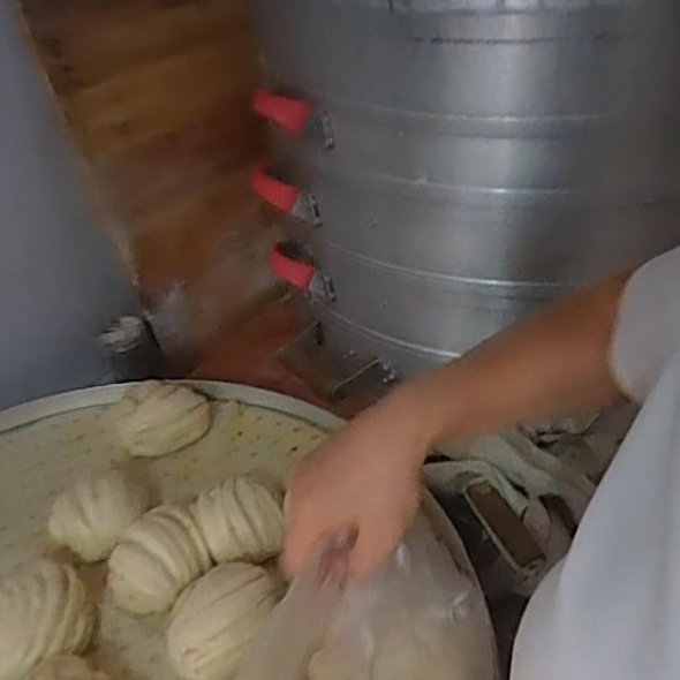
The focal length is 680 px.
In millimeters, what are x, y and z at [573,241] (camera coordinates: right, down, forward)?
(235, -99, 679)

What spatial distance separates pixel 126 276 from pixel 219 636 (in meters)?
0.546

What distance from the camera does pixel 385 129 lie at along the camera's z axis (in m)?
0.653

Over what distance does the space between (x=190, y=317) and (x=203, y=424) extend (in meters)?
0.238

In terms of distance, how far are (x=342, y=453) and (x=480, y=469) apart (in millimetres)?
318

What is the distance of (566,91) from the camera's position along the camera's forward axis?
0.580 meters

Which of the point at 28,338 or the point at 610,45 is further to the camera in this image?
the point at 28,338

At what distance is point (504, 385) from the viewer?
414 mm

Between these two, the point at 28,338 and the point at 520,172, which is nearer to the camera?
the point at 520,172

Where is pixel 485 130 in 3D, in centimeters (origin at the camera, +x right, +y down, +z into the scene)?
(13.7, -19.6, 63.3)

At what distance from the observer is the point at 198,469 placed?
0.754 m

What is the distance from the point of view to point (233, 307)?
3.331 ft

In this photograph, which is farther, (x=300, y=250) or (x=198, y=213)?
(x=198, y=213)

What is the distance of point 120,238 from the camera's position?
0.910 m

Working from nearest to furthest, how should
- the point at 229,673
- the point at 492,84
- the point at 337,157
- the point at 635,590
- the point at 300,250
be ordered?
1. the point at 635,590
2. the point at 229,673
3. the point at 492,84
4. the point at 337,157
5. the point at 300,250

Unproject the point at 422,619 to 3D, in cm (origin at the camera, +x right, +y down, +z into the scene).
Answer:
(4.7, 16.1, 38.8)

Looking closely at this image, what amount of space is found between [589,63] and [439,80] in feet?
0.425

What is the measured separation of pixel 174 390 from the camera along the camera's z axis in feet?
2.577

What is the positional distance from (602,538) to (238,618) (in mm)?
367

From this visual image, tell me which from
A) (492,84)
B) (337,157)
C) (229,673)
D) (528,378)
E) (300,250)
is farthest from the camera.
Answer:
(300,250)

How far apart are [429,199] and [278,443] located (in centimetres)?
31.8

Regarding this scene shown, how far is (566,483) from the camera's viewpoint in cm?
69.3

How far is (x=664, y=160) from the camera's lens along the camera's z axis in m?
0.615
